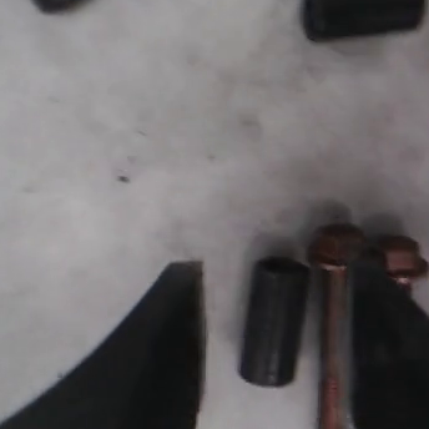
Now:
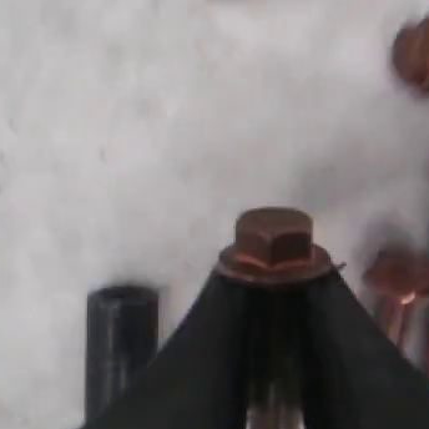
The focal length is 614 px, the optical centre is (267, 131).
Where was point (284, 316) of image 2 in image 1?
moved
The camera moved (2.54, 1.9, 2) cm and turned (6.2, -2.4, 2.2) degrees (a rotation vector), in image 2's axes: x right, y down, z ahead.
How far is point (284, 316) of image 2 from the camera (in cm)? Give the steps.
Same point in image 1: it moved, so can't triangulate
Depth ≈ 9.9 cm
